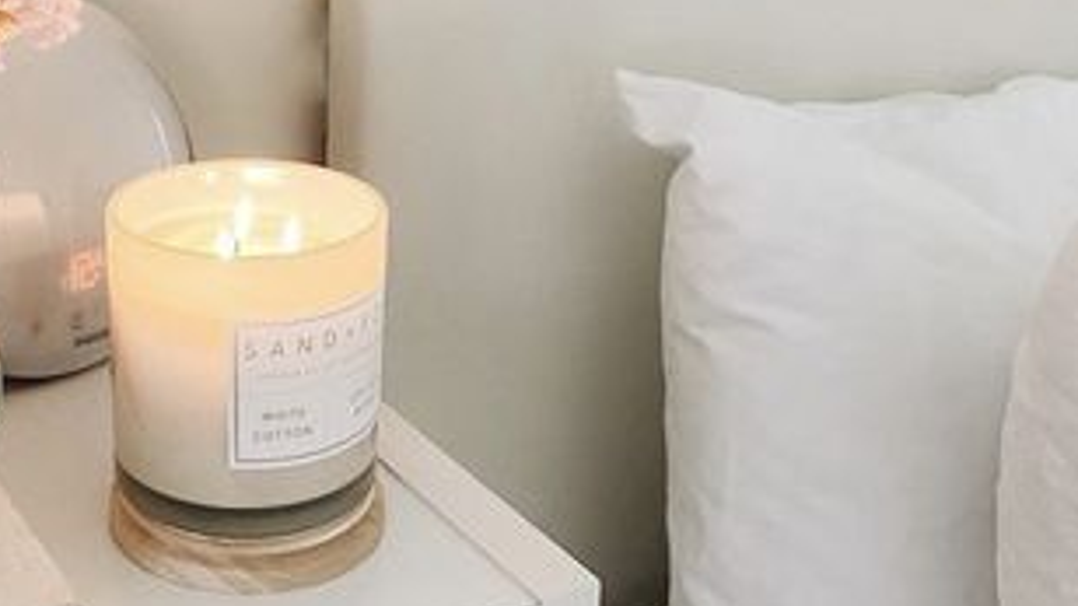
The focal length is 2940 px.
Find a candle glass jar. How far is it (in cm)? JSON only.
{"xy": [246, 352], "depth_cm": 111.1}
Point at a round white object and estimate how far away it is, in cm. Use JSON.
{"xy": [61, 183], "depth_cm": 127.5}
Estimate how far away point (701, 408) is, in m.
1.32
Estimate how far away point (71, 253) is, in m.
1.28
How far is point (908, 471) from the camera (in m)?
1.29
